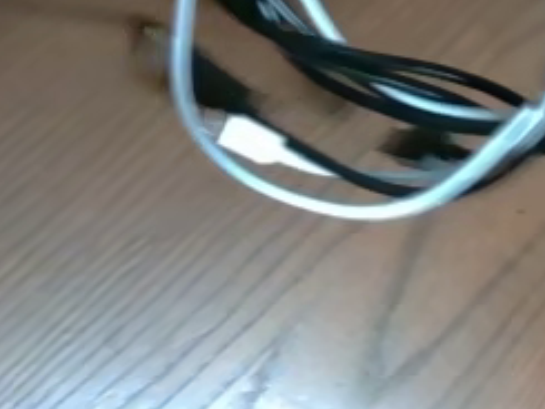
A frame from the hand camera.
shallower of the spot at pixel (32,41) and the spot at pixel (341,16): spot at pixel (32,41)
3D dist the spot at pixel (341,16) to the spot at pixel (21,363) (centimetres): 16.7
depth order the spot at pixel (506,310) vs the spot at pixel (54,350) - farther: spot at pixel (506,310)
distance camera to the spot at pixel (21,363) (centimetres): 24.1
